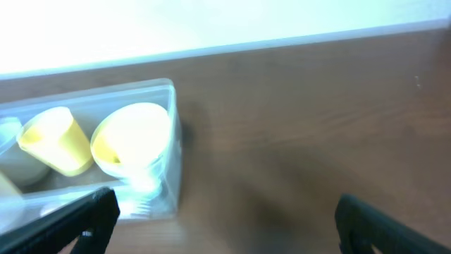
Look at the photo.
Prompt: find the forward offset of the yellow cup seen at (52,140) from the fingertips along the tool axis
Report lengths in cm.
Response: 20.7 cm

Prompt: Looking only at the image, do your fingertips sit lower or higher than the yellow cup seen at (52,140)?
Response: lower

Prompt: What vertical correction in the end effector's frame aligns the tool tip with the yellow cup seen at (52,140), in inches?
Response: 3.1 in down

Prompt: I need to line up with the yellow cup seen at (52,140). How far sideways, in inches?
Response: 9.5 in to the left

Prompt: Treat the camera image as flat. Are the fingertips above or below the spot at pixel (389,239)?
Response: above

